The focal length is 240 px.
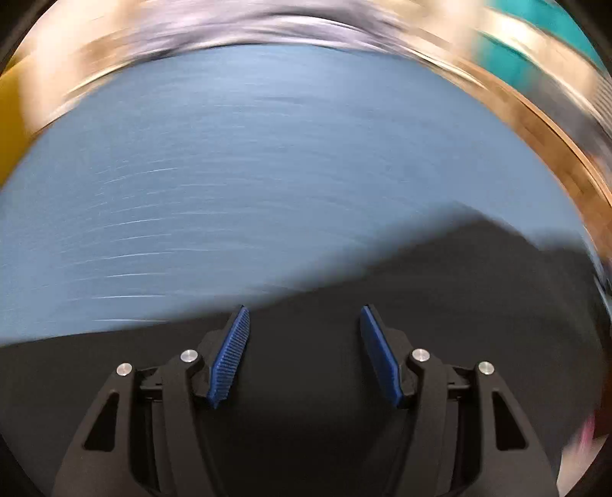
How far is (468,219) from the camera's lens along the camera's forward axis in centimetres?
20.5

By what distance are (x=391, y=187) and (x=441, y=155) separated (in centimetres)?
14.0

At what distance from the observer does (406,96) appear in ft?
1.318

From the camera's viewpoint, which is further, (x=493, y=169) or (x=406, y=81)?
(x=406, y=81)

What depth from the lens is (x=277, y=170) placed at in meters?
0.218

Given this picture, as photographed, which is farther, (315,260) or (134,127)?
(134,127)

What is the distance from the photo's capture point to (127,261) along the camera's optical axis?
150 millimetres

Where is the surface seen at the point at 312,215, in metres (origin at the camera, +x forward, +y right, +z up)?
(0.187, 0.006, 0.032)

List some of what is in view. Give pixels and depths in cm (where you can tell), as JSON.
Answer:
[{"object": "black pants", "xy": [440, 306]}, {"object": "blue bed", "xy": [230, 172], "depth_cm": 21.2}]

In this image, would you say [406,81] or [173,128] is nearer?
[173,128]

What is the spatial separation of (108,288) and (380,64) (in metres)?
0.934

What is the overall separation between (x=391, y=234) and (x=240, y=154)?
0.171 meters

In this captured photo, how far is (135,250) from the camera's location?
0.514 ft

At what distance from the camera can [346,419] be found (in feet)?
0.326

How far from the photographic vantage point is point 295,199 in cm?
19.7

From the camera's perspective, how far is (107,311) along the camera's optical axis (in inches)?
4.90

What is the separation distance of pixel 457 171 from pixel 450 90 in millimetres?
664

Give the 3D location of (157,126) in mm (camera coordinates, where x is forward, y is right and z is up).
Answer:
(266, -222, 194)
